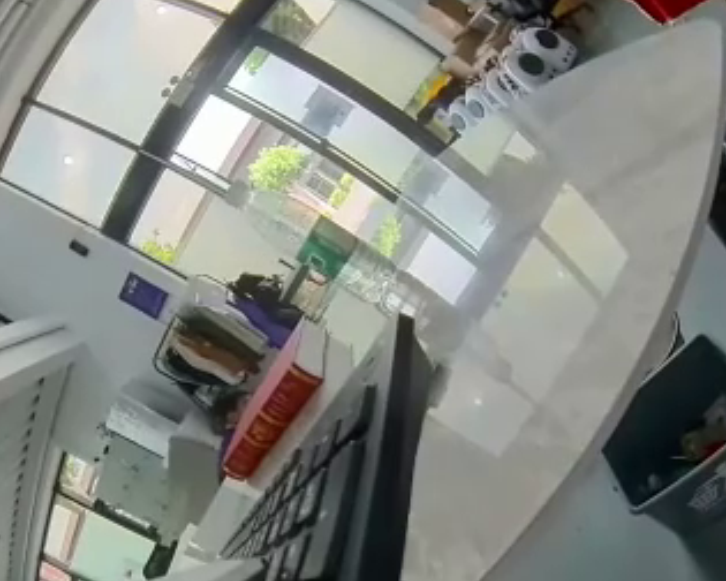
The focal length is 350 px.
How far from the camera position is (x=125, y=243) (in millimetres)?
3051

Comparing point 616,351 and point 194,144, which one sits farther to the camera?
point 194,144

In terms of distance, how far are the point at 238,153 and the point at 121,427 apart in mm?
2886

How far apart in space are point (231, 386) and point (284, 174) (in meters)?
2.113

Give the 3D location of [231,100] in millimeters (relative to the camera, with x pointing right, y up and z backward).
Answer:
(-1207, 1936, -3270)

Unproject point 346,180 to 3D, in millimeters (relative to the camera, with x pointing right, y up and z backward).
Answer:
(-145, 1089, -3547)

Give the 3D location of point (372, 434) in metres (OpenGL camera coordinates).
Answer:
(0.003, -0.039, -0.090)

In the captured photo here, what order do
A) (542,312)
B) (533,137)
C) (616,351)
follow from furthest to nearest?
(533,137) > (542,312) > (616,351)

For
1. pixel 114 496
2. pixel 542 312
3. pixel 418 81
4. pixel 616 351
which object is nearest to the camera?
pixel 616 351

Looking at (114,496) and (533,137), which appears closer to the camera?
(533,137)

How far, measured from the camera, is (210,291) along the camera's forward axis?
284.3cm

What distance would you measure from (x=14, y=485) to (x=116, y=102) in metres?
4.443

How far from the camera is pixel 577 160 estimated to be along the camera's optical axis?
0.792 ft

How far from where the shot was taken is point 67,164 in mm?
2896

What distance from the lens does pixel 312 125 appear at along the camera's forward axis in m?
3.432

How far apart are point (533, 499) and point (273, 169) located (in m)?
3.670

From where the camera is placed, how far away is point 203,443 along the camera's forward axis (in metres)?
2.643

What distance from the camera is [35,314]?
2658 millimetres

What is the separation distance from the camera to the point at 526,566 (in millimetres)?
94

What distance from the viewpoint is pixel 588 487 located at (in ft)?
0.325

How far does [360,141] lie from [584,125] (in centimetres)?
353.2

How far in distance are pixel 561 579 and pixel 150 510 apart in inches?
155.24

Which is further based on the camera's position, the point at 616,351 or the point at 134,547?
the point at 134,547
